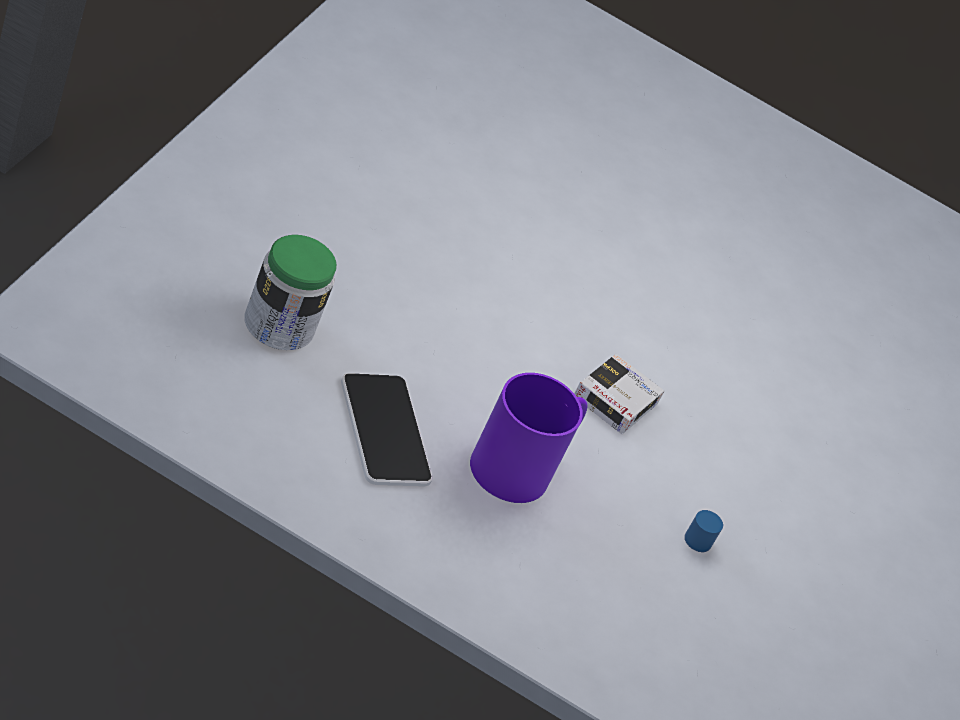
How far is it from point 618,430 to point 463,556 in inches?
11.68

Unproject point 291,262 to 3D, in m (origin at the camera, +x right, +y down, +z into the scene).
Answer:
(-0.202, -0.105, 2.548)

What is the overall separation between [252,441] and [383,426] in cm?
15.1

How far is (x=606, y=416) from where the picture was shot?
2.690m

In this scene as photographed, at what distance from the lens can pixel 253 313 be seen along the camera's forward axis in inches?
102.00

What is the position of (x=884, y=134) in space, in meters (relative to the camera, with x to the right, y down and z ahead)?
(0.841, -0.469, 4.942)

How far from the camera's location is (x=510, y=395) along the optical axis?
255.8cm

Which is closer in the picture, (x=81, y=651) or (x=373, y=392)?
(x=373, y=392)

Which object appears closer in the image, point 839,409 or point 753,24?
point 839,409

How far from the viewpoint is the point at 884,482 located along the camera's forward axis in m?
2.776

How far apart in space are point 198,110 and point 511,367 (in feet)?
5.703

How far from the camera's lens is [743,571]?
2.600 metres

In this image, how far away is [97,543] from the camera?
3531 mm

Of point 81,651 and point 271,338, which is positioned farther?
point 81,651

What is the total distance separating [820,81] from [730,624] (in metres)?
2.652

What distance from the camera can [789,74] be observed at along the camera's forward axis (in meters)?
4.984

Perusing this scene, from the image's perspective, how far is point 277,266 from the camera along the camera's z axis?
2538 millimetres
